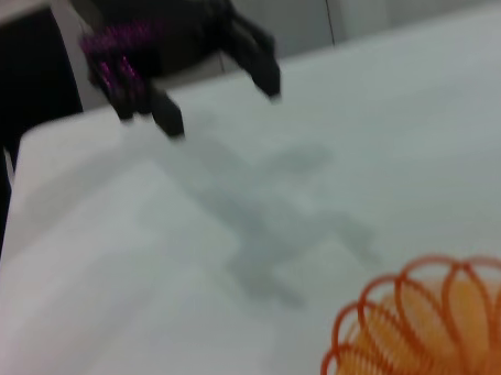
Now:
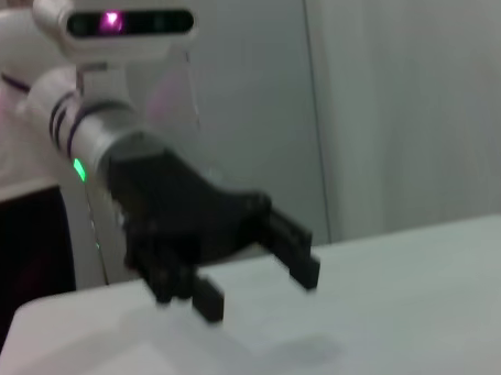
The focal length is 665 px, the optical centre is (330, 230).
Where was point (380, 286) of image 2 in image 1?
[371, 93]
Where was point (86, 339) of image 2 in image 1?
[91, 160]
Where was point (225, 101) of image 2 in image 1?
out of view
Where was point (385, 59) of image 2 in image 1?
out of view
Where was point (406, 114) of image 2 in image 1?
out of view
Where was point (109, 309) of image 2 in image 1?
[110, 130]
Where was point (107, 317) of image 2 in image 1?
[108, 138]
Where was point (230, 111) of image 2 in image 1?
out of view
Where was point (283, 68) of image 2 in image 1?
out of view
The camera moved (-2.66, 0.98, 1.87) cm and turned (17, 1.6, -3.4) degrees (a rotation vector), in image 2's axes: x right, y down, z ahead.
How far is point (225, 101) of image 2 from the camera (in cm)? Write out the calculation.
Same point in image 1: out of view, so can't triangulate
Depth ≈ 144.5 cm
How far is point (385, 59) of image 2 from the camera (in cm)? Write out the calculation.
Same point in image 1: out of view, so can't triangulate
Depth ≈ 115.5 cm
